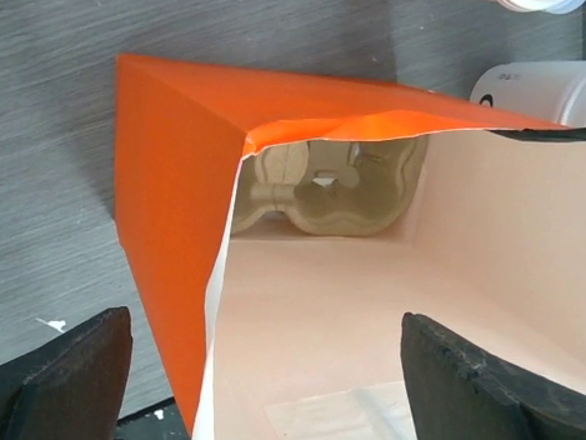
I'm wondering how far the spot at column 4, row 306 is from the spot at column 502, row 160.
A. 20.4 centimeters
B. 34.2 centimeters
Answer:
B. 34.2 centimeters
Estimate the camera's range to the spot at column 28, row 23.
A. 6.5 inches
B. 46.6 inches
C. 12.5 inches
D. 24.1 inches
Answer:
C. 12.5 inches
